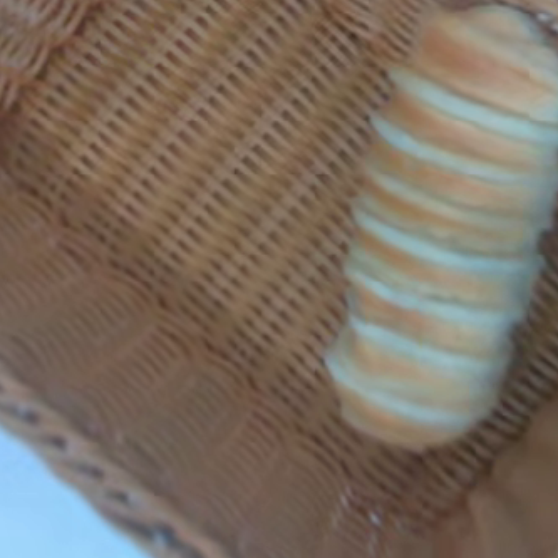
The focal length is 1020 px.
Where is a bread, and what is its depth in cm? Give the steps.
Location: (456, 228)
Edges: (387, 443), (507, 7)
Size in pixels = sqrt((507 - 387)**2 + (443 - 7)**2) = 452 px
True size ~ 14.6 cm
Depth = focal length * true size / size in pixels = 1020 * 14.6 / 452 = 32.9 cm
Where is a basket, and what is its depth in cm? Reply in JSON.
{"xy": [87, 103], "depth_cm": 38.2}
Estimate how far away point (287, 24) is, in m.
0.378
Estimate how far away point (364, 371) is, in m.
0.333
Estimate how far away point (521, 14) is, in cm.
30.1
